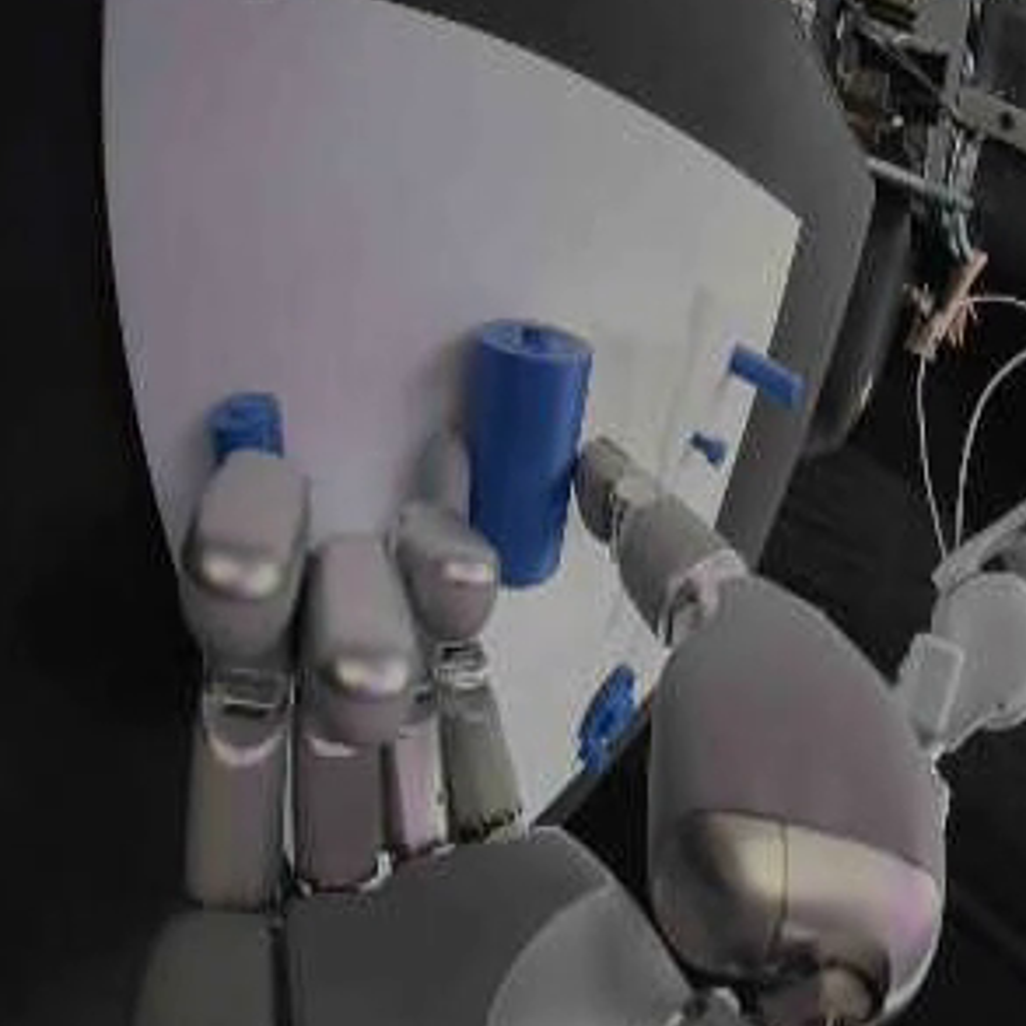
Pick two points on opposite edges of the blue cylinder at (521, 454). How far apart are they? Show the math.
True span ≈ 2.9 cm
Edge pixels: (472, 447), (572, 462)
Span in the image = sqrt((572 - 472)^2 + (462 - 447)^2) = 101 px
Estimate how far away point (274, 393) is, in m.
0.09
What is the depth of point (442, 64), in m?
0.08
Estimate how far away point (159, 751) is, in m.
0.11
